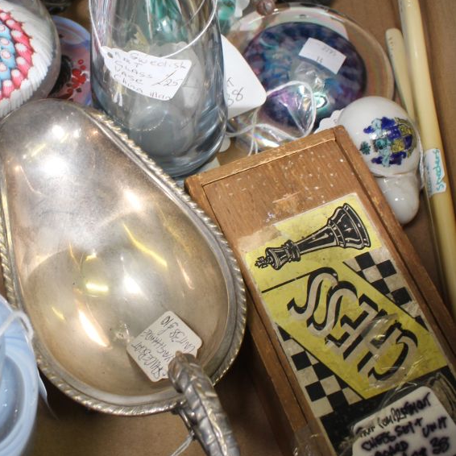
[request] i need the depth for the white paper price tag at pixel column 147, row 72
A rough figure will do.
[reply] About 50 cm.
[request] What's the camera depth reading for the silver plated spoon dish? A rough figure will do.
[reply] About 51 cm.
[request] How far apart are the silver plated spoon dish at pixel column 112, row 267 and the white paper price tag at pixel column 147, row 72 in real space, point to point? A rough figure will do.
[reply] About 9 cm.
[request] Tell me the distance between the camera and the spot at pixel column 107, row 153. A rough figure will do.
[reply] About 51 cm.
